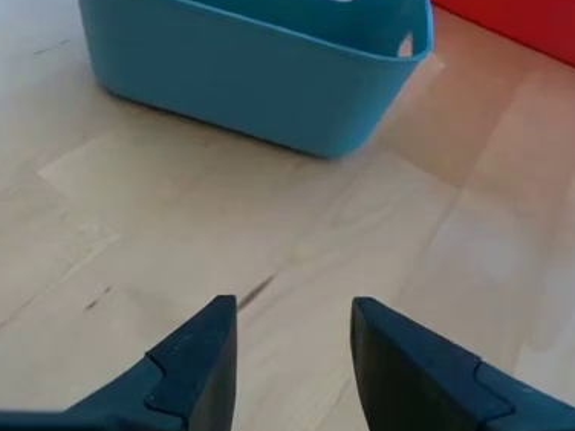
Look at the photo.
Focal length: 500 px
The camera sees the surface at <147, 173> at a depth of 8.0 in.
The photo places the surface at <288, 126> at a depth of 8.8 in.
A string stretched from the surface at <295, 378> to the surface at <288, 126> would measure 4.4 in.
